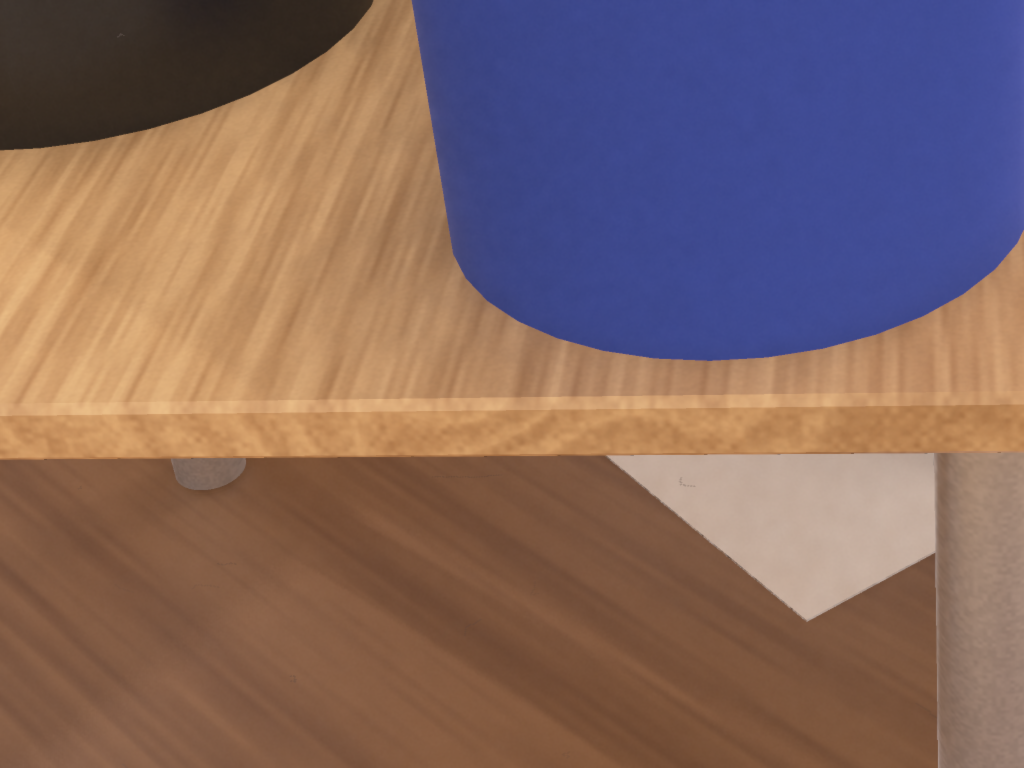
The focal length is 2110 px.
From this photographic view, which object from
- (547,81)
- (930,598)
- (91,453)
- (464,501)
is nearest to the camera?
(547,81)

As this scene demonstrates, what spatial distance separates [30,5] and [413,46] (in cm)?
5.5

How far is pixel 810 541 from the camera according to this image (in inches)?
16.41

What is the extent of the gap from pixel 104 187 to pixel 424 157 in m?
0.04

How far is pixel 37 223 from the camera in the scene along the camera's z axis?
0.904ft

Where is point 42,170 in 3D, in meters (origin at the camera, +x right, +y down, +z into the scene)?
(-0.064, -0.029, 0.288)

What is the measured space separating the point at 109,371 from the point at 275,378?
0.02m

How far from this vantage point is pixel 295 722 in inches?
15.48

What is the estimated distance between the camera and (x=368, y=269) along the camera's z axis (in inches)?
10.06

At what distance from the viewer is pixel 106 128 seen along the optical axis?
0.959 ft

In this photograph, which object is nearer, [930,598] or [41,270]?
[41,270]

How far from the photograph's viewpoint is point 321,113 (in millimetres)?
291

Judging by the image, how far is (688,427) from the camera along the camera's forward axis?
0.23m

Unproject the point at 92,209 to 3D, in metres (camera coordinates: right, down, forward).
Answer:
(-0.055, -0.023, 0.277)

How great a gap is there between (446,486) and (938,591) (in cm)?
20.2

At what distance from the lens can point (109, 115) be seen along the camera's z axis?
0.29 metres

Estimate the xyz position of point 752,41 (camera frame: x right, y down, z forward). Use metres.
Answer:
(0.024, -0.034, 0.208)

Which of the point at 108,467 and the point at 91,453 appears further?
the point at 108,467

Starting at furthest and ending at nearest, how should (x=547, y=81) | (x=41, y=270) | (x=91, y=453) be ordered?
(x=41, y=270) → (x=91, y=453) → (x=547, y=81)

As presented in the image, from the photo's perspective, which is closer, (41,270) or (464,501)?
(41,270)

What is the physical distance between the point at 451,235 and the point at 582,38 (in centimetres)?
4.7

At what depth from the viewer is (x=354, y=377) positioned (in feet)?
0.78
